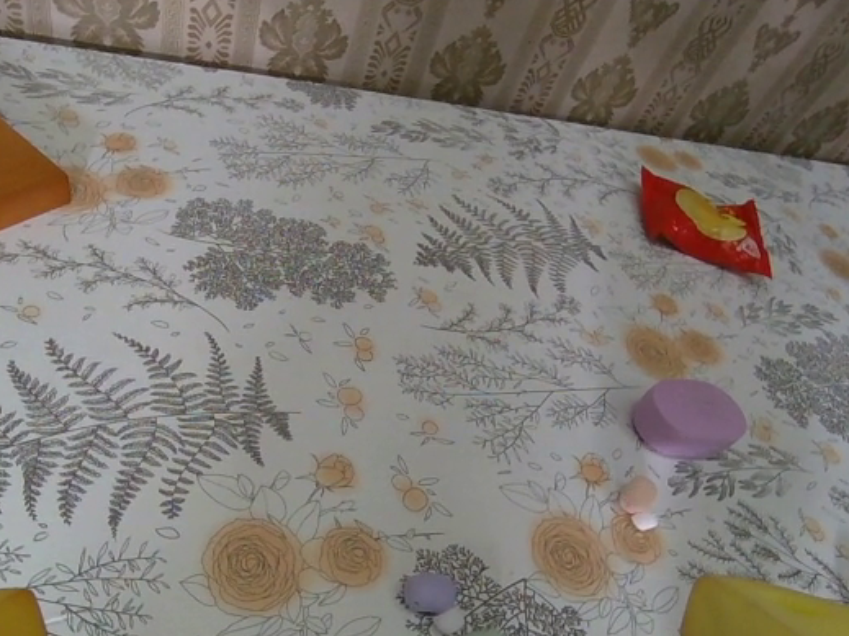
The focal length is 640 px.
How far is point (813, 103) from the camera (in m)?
0.64
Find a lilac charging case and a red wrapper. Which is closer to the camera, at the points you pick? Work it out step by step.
Lilac charging case: pixel (689, 421), depth ≈ 33.8 cm
Red wrapper: pixel (717, 234), depth ≈ 47.9 cm
Comparison: 33.8 < 47.9
Closer: lilac charging case
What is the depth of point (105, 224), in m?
0.35
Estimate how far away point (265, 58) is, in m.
0.49
